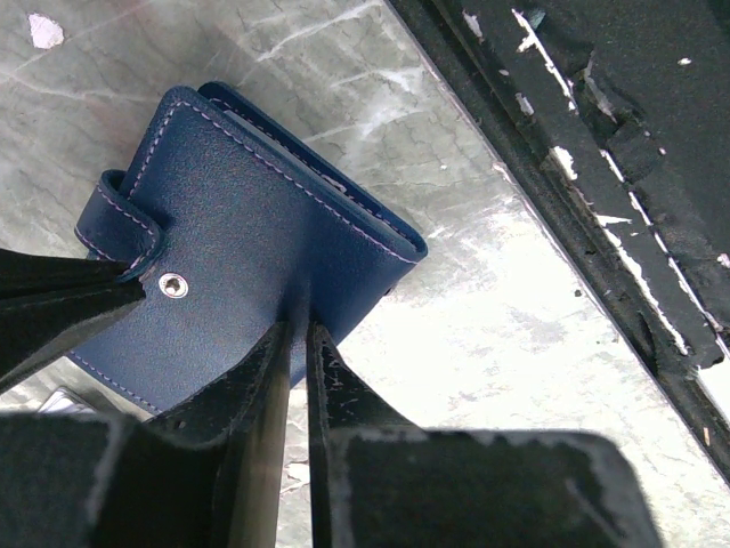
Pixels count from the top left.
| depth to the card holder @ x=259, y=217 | 12.8cm |
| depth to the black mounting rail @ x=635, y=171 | 12.7cm |
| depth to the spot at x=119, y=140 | 13.6cm |
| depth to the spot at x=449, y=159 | 13.1cm |
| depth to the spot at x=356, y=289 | 13.6cm |
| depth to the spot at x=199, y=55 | 12.3cm |
